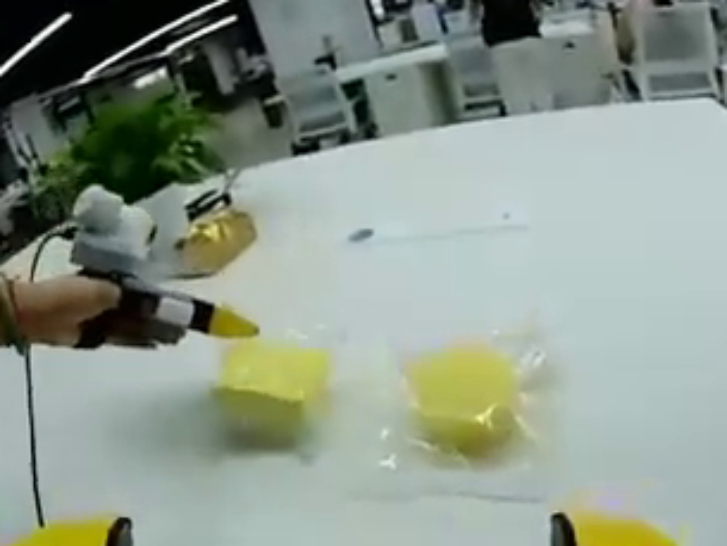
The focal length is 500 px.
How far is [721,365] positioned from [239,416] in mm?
395

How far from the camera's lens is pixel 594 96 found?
2818mm

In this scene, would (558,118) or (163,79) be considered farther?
(163,79)

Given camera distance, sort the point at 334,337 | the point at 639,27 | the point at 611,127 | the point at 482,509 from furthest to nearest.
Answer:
the point at 639,27
the point at 611,127
the point at 334,337
the point at 482,509

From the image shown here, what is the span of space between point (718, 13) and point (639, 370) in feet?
11.452

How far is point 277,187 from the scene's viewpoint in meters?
1.141

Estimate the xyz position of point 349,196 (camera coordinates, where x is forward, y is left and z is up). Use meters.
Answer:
(0.915, 0.026, 0.140)

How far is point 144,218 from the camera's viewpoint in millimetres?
419

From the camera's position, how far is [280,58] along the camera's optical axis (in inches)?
204.21

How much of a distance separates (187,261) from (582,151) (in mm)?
690

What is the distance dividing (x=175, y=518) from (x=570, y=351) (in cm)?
35.1

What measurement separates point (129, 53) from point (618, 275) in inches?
221.84

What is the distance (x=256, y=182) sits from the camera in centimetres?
126.9

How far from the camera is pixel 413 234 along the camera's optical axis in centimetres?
68.6

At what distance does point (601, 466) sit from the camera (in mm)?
287

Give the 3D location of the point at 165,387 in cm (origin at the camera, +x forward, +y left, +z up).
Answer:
(52.5, 22.2, -12.7)

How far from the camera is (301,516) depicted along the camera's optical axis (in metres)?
0.324

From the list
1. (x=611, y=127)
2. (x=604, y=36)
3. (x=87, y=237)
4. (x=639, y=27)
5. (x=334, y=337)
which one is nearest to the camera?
(x=87, y=237)

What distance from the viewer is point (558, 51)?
2683 mm

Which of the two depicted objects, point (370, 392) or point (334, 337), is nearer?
point (370, 392)

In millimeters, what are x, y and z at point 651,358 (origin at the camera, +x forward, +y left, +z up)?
(351, -231, -65)

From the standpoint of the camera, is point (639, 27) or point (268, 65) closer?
point (639, 27)

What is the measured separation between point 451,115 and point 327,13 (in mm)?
2786
